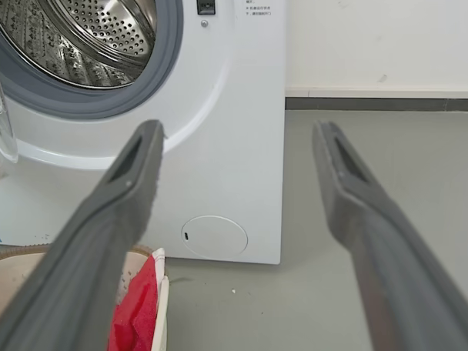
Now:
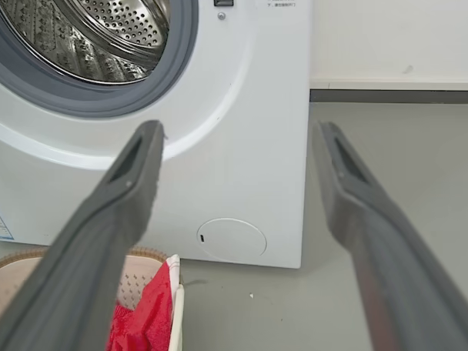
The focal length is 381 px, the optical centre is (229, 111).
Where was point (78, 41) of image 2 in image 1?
[66, 50]
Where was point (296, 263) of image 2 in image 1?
[276, 260]
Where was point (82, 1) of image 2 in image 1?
[71, 11]
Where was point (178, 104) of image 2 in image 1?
[164, 106]
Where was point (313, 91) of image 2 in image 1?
[289, 99]
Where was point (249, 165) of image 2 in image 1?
[231, 164]
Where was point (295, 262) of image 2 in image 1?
[275, 259]
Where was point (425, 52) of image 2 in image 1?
[398, 62]
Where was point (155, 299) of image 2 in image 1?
[141, 290]
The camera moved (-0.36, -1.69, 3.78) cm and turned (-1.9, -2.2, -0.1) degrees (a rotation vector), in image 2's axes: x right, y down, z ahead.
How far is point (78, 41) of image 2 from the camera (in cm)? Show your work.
In image 1: (66, 50)
Lens distortion: small
With the camera's turn undone = (66, 50) rotated by (1.9, 2.2, 0.1) degrees = (82, 38)
Parallax in x = 82 - 78 = 4 px, too small to triangulate
Depth ~ 80.6 cm
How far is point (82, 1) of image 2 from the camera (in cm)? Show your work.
In image 1: (71, 11)
Lens distortion: small
With the camera's turn undone = (71, 11) rotated by (1.9, 2.2, 0.1) degrees = (87, -1)
Parallax in x = 87 - 82 = 5 px, too small to triangulate
Depth ~ 85.8 cm
